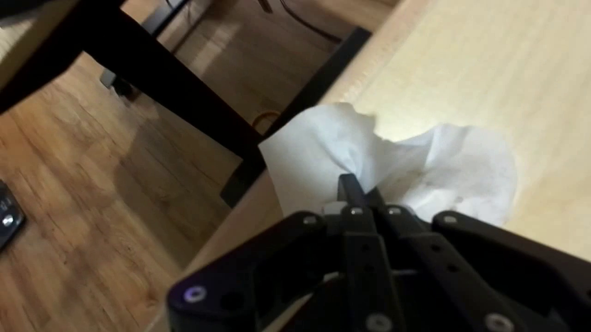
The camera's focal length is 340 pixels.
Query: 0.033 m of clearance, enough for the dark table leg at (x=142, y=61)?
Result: No
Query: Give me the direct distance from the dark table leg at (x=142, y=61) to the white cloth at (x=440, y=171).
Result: 0.498 m
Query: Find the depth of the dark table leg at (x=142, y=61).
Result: 0.520 m
